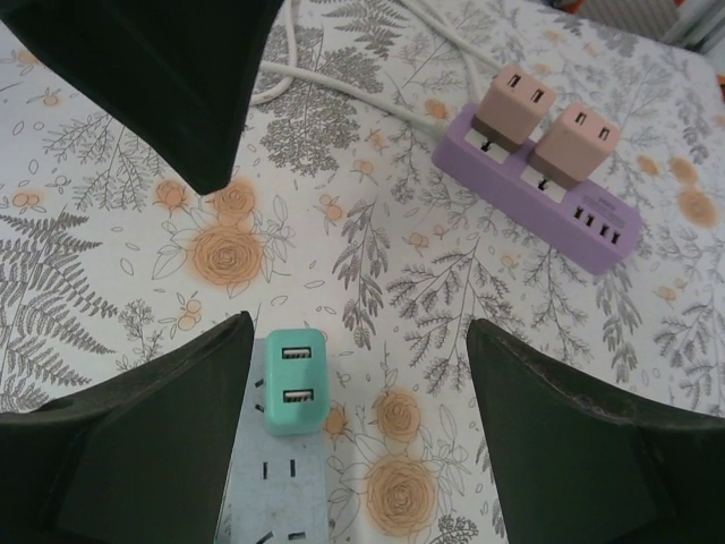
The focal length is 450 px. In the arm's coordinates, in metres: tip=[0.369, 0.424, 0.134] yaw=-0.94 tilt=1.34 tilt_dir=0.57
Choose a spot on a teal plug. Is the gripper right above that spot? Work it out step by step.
Teal plug: pixel (290, 384)
Where the gripper would land: (333, 363)
Gap right in the image: about -0.018 m
Gap up in the image: about -0.009 m
Image right, in the arm's axes = (cos(yaw), sin(yaw)) = (cos(-0.94), sin(-0.94)) = (0.590, -0.808)
Image up, in the arm's axes = (-sin(yaw), cos(yaw)) = (0.808, 0.590)
Move = gap right * image right + gap up * image up = -0.018 * (0.590, -0.808) + (-0.009) * (0.808, 0.590) = (-0.018, 0.009) m
Goal = tip + move = (0.369, 0.424) + (-0.018, 0.009) = (0.351, 0.433) m
Distance to move = sqrt((-0.018)^2 + 0.009^2) = 0.02012 m
Lined up (within 0.02 m)? 0.02012 >= 0.02, so no
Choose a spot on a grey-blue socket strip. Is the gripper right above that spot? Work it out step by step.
Grey-blue socket strip: pixel (276, 498)
Where the gripper would land: (333, 363)
Gap right in the image: about -0.016 m
Gap up in the image: about -0.053 m
Image right, in the arm's axes = (cos(yaw), sin(yaw)) = (cos(-0.94), sin(-0.94)) = (0.590, -0.808)
Image up, in the arm's axes = (-sin(yaw), cos(yaw)) = (0.808, 0.590)
Move = gap right * image right + gap up * image up = -0.016 * (0.590, -0.808) + (-0.053) * (0.808, 0.590) = (-0.052, -0.018) m
Goal = tip + move = (0.369, 0.424) + (-0.052, -0.018) = (0.317, 0.406) m
Distance to move = sqrt((-0.052)^2 + (-0.018)^2) = 0.055 m
Lined up (within 0.02 m)? 0.055 >= 0.02, so no
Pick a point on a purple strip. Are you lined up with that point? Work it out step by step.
Purple strip: pixel (588, 215)
Where the gripper would land: (333, 363)
Gap right in the image: about 0.191 m
Gap up in the image: about 0.131 m
Image right, in the arm's axes = (cos(yaw), sin(yaw)) = (cos(-0.94), sin(-0.94)) = (0.590, -0.808)
Image up, in the arm's axes = (-sin(yaw), cos(yaw)) = (0.808, 0.590)
Move = gap right * image right + gap up * image up = 0.191 * (0.590, -0.808) + 0.131 * (0.808, 0.590) = (0.219, -0.077) m
Goal = tip + move = (0.369, 0.424) + (0.219, -0.077) = (0.588, 0.347) m
Distance to move = sqrt(0.219^2 + (-0.077)^2) = 0.232 m
Lined up (within 0.02 m)? 0.232 >= 0.02, so no
